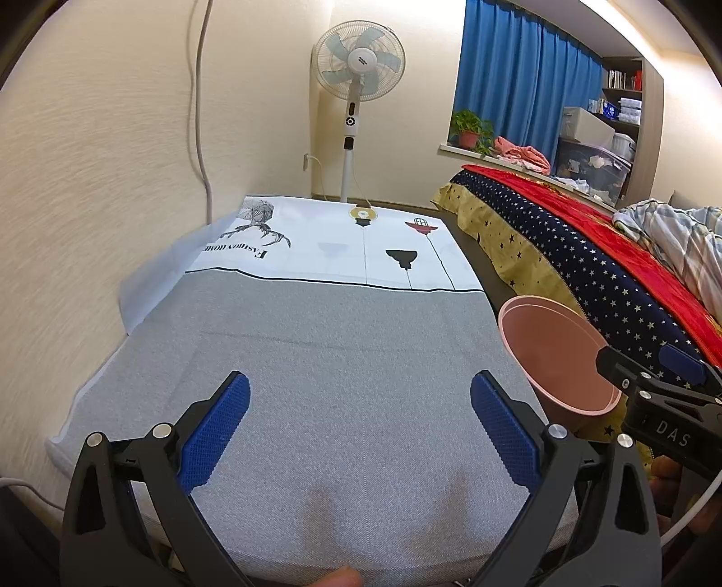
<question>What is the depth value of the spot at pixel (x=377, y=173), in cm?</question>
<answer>156.6 centimeters.</answer>
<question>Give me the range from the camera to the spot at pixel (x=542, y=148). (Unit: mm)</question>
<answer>1910 millimeters.</answer>
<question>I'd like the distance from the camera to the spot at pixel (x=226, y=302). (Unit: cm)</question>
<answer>33.0 centimeters.</answer>
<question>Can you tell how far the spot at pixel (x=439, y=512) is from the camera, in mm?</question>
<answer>156 millimeters.</answer>
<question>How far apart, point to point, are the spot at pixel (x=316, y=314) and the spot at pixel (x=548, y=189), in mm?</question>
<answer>1177 millimeters.</answer>
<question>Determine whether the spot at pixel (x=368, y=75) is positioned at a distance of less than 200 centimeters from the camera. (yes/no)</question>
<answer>Yes.</answer>
